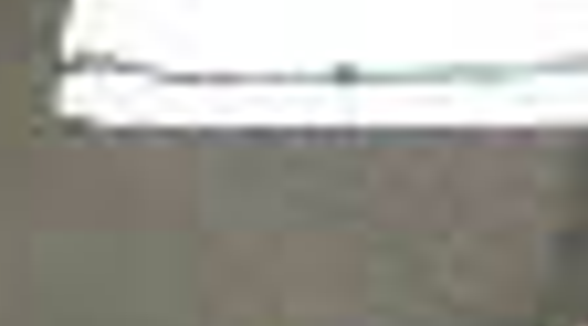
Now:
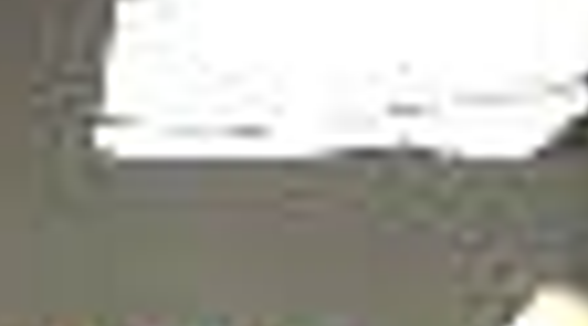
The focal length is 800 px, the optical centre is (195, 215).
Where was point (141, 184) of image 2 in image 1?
[132, 162]
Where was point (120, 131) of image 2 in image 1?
[102, 79]
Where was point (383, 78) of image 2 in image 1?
out of view
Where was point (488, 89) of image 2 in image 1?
out of view
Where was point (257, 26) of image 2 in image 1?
out of view
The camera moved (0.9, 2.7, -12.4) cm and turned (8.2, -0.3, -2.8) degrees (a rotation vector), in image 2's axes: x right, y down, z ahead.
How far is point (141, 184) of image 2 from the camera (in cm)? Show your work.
Match in image 1: (132, 162)
Lens distortion: small
Without the rotation = (132, 162) rotated by (-8.2, 0.3, 2.8) degrees = (136, 274)
Parallax in y = 274 - 184 = 90 px
Pixels from centre = 274 - 215 = 59 px
Depth = (focal length × move down - pixels from centre × move ahead) / parallax = (800 × 2.7 - 59 × (-12.4)) / 90 = (2160 - (-731.6)) / 90 = 2891.6 / 90 = 32.1 cm
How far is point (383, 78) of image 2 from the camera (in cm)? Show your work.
Match in image 1: out of view, so can't triangulate
Depth ≈ 23.7 cm
